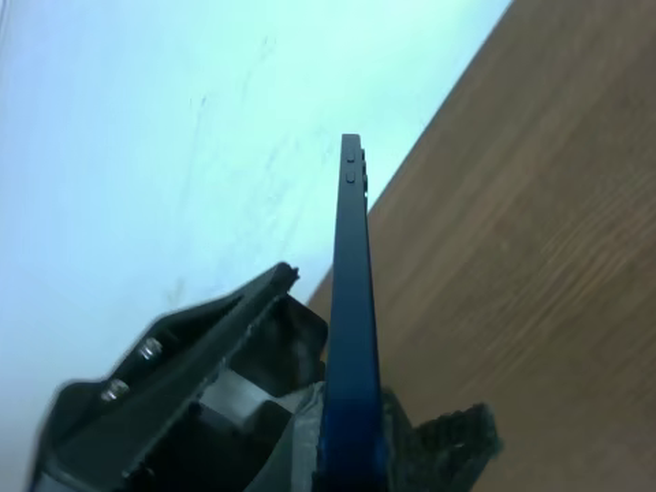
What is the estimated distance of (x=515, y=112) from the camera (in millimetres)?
404

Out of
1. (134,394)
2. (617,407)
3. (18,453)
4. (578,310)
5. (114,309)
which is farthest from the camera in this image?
(18,453)

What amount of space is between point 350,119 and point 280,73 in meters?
0.089

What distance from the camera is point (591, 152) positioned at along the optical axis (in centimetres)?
34.2

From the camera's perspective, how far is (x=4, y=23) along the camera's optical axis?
31.0cm

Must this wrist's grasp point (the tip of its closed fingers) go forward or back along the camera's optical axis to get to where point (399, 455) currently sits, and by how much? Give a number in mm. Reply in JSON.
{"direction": "back", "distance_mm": 31}

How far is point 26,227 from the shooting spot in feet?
1.322

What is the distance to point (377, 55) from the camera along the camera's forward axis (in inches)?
16.38

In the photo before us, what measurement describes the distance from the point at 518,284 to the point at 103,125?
0.370 metres

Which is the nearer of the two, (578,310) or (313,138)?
(578,310)

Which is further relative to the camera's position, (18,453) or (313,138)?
(18,453)

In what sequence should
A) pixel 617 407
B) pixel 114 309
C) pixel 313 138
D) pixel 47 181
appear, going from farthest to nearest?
pixel 114 309 > pixel 313 138 > pixel 47 181 > pixel 617 407

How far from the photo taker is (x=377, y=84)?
17.12 inches

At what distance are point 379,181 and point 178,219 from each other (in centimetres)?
22.4

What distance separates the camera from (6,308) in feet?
1.460

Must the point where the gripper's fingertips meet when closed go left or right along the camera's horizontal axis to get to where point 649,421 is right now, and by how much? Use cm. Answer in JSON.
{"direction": "right", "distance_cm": 20.7}

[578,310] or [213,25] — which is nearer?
[578,310]

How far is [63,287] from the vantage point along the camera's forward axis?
45.3cm

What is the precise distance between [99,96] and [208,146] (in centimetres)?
9.4

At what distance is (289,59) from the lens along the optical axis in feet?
1.279

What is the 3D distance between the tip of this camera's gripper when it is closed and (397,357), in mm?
383

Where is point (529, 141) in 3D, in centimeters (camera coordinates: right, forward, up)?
(18.2, 38.7, 9.5)

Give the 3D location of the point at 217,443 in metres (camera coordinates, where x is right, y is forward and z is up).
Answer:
(-0.042, 0.174, -0.076)

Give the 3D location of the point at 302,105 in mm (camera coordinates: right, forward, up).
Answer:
(-23, 422, 133)

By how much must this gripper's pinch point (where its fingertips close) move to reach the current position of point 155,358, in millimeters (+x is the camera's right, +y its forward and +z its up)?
(-66, 63, -5)

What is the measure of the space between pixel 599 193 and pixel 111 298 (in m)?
0.474

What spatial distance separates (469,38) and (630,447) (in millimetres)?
386
